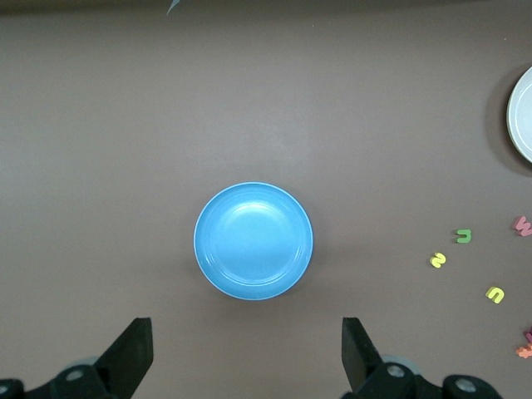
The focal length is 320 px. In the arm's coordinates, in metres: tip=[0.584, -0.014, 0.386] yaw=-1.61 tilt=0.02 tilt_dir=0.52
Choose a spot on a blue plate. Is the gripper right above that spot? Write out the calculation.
Blue plate: at (253, 230)
Where the gripper would land: (265, 223)
Gap right in the picture ≈ -0.020 m
Gap up in the picture ≈ -0.012 m
Picture right, in the arm's axes = (cos(yaw), sin(yaw)) = (cos(-1.61), sin(-1.61)) = (-0.039, -0.999)
Picture up, in the arm's axes = (-sin(yaw), cos(yaw)) = (0.999, -0.039)
Move = gap right × picture right + gap up × picture up = -0.020 × (-0.039, -0.999) + (-0.012) × (0.999, -0.039) = (-0.011, 0.020) m
Goal = tip + move = (0.584, -0.014) + (-0.011, 0.020) = (0.573, 0.006) m
Distance to move = √((-0.011)² + 0.020²) = 0.023 m
Lined up (within 0.02 m)? 0.023 ≥ 0.02, so no
